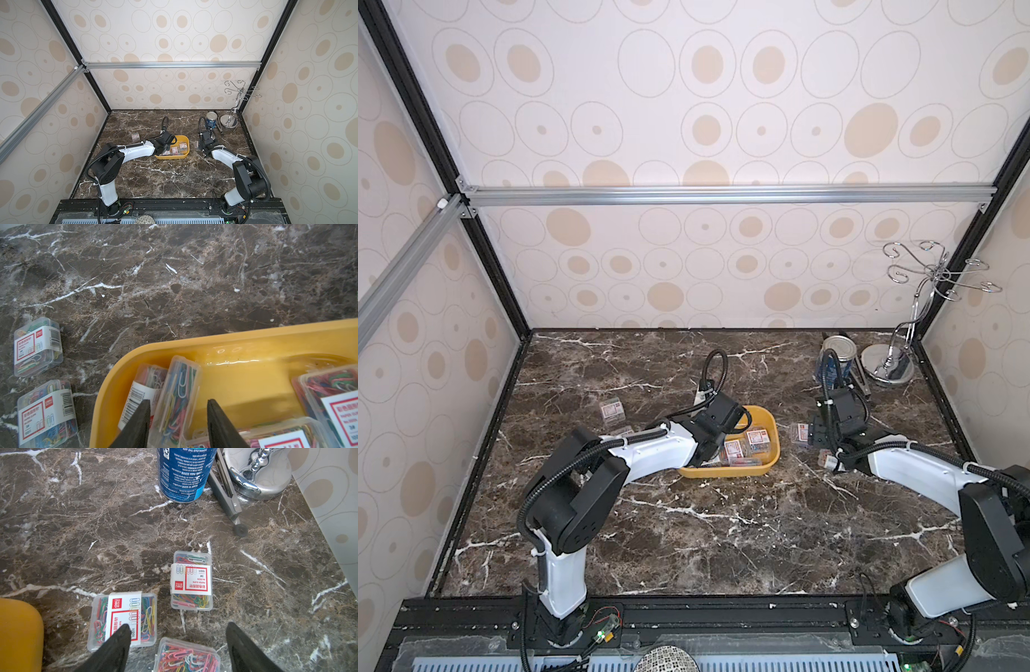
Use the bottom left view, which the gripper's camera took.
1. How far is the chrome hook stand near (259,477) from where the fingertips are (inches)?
The fingertips are 11.2 in from the chrome hook stand near (259,477).
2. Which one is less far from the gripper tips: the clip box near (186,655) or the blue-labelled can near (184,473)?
Pretty sure it's the clip box.
